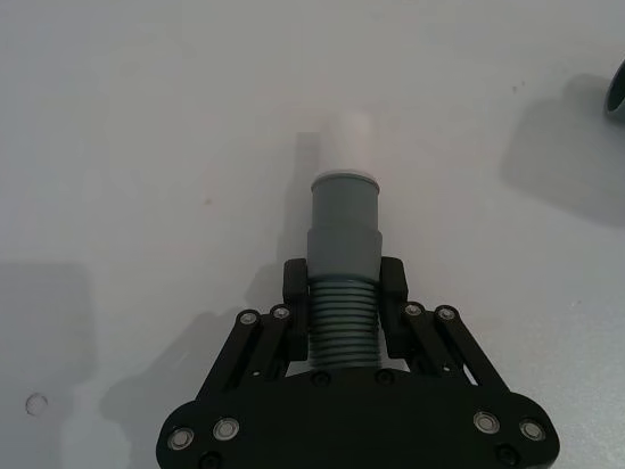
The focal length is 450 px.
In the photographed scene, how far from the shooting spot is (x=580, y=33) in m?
0.208

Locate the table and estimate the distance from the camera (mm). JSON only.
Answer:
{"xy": [134, 122], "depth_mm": 189}

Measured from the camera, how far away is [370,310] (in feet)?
0.502

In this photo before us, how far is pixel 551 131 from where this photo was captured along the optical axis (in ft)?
0.629

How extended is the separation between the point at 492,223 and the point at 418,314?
56mm

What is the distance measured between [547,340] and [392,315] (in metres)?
0.064

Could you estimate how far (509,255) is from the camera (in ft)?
0.570

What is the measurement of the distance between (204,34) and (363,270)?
132 mm

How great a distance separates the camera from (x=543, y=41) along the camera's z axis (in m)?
0.205

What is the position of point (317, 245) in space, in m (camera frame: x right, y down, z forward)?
(0.002, 0.004, 0.157)

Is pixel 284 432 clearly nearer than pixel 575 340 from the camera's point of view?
Yes

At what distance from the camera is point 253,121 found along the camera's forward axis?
19.2cm

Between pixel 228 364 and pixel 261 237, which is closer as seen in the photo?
pixel 228 364

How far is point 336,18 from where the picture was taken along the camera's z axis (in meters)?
0.205

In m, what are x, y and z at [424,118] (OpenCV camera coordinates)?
(0.048, -0.050, 0.189)

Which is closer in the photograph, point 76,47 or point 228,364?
point 228,364

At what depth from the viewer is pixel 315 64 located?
199mm
